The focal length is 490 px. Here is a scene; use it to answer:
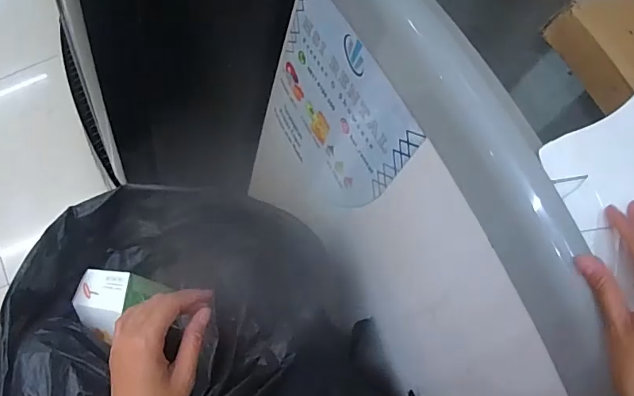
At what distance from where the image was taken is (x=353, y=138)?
0.483 metres

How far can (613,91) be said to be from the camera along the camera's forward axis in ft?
1.203

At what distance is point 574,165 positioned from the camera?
12.93 inches

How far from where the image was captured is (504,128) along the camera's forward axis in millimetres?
328

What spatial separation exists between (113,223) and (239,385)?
29.1 centimetres

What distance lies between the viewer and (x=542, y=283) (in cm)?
31.5

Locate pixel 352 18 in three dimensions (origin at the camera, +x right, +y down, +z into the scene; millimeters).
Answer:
(31, -157, 405)

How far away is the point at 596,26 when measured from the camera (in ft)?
1.200

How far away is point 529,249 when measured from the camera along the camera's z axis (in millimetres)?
317

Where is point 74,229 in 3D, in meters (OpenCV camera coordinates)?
(-0.300, 0.032, 0.557)

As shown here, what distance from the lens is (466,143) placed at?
34.3 centimetres

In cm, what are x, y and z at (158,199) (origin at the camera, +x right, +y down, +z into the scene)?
(-19.5, -0.1, 58.8)

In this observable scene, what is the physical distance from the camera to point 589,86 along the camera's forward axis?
0.387 m
